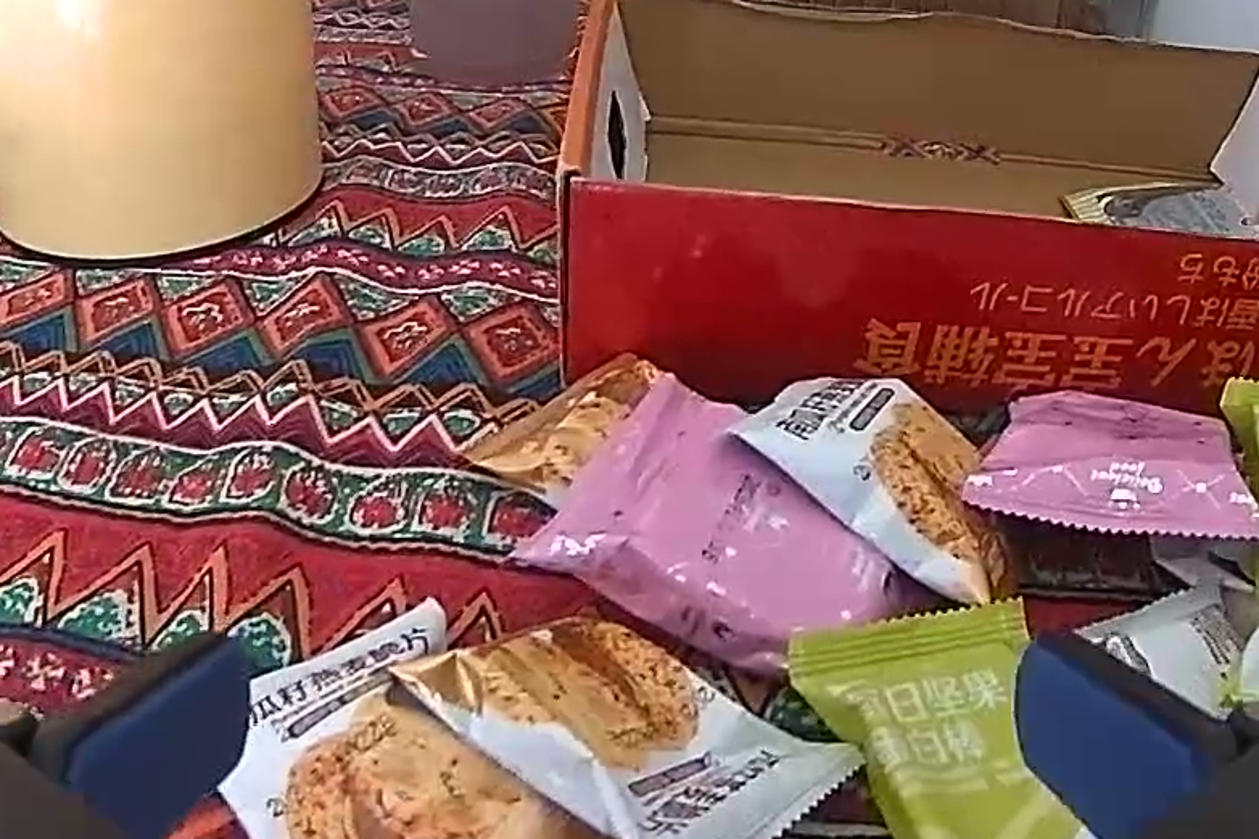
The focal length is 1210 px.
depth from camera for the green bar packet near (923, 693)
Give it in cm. 23.0cm
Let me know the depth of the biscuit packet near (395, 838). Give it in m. 0.208m
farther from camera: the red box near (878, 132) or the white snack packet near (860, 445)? the red box
